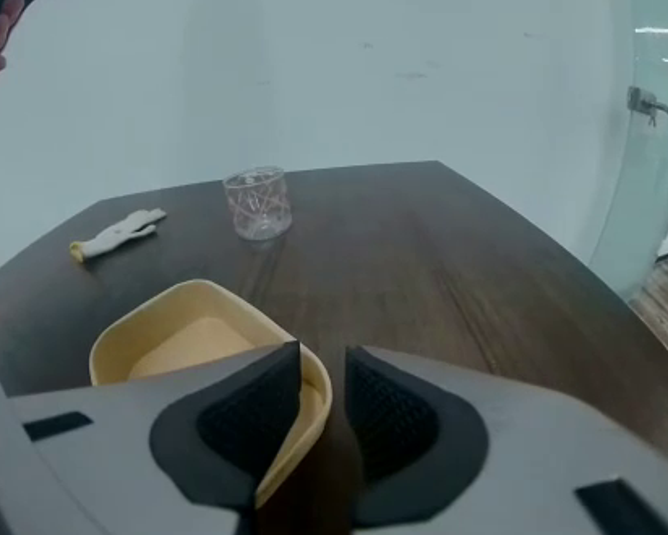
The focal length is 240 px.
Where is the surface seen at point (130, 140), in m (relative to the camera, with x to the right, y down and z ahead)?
(-0.662, -0.391, 0.582)

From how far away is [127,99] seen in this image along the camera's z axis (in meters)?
0.506

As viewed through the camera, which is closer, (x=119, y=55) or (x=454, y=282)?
(x=454, y=282)

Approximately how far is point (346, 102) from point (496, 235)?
514 millimetres

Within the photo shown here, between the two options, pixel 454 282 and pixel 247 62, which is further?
pixel 247 62

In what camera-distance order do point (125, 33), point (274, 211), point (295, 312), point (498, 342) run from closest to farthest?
point (498, 342), point (295, 312), point (274, 211), point (125, 33)

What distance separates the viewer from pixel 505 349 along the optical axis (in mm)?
181

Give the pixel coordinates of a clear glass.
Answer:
(258, 201)

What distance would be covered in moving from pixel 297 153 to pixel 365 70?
0.298 metres

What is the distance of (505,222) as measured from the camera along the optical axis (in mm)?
337

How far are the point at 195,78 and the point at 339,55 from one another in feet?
1.342

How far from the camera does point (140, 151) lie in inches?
23.90

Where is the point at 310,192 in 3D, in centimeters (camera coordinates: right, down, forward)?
(-5.0, -16.0, 50.8)

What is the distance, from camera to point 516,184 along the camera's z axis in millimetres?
726

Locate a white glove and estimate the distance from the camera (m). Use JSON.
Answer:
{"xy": [117, 232], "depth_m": 0.396}

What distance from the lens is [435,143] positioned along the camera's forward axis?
2.117 ft

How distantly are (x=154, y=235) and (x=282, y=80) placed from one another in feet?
1.649

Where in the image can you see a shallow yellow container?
(196, 333)

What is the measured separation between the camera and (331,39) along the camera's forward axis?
0.470 metres

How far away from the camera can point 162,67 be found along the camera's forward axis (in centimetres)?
46.6
